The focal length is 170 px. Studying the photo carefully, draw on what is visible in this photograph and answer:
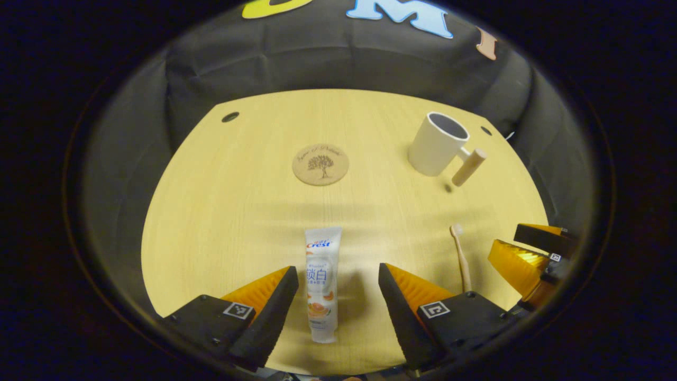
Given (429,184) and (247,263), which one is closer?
(247,263)

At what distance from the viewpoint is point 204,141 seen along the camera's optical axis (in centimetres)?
33.5

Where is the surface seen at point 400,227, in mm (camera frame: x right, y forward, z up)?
(92, 236, -53)

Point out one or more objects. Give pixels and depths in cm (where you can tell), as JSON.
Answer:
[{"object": "bench", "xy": [211, 211], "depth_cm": 23.4}, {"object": "flat toothpaste", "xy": [321, 281]}]

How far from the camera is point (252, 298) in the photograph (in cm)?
8.1

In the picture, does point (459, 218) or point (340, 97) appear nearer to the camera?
point (459, 218)

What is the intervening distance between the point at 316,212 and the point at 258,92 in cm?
68.8

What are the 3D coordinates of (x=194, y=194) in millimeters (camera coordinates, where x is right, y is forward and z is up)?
(-293, 251, 2)

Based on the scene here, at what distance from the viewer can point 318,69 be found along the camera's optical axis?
482 millimetres

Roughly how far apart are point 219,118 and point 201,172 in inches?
10.54

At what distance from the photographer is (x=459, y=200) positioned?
0.879 feet

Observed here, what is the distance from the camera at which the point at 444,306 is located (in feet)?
0.20

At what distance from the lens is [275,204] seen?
250 millimetres

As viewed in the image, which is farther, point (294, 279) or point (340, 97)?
point (340, 97)

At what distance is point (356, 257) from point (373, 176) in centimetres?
15.6

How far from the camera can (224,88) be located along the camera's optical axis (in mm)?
480

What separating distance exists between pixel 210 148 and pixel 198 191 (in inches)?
5.65

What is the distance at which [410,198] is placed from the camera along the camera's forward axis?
264 millimetres
